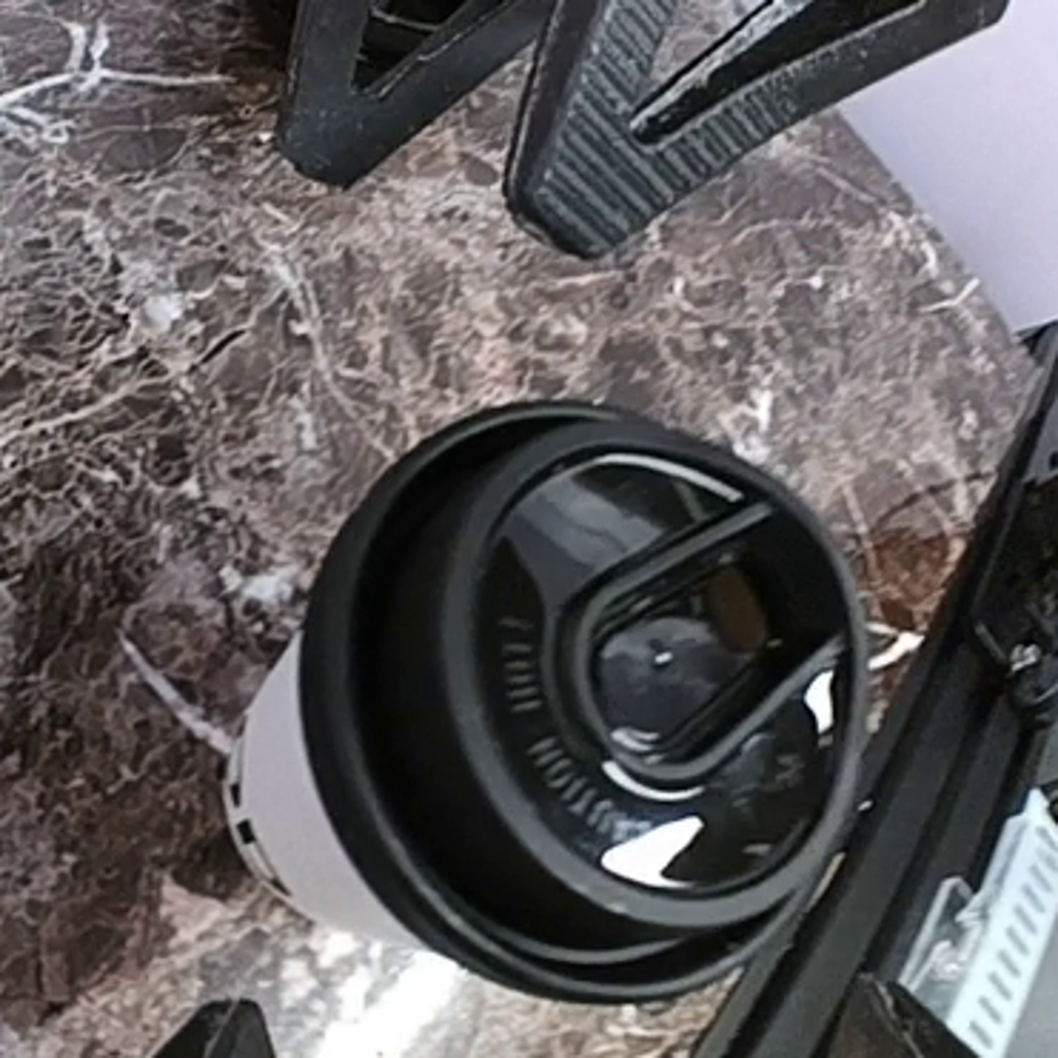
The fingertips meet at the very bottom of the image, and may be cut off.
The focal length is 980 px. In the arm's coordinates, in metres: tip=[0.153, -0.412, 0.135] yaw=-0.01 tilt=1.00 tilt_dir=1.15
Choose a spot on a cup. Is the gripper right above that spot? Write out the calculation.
Cup: at (548, 751)
Where the gripper would land: (248, 1004)
Error right in the image ≈ 0.004 m
Error up in the image ≈ 0.034 m
Image right, in the arm's axes = (cos(yaw), sin(yaw)) = (cos(-0.01), sin(-0.01)) = (1.000, -0.010)
Image up, in the arm's axes = (-sin(yaw), cos(yaw)) = (0.010, 1.000)
Move = error right × image right + error up × image up = 0.004 × (1.000, -0.010) + 0.034 × (0.010, 1.000) = (0.004, 0.034) m
New position = tip + move = (0.153, -0.412) + (0.004, 0.034) = (0.157, -0.378) m
Length of the move = √(0.004² + 0.034²) = 0.034 m
Lined up (within 0.02 m)? 0.034 ≥ 0.02, so no
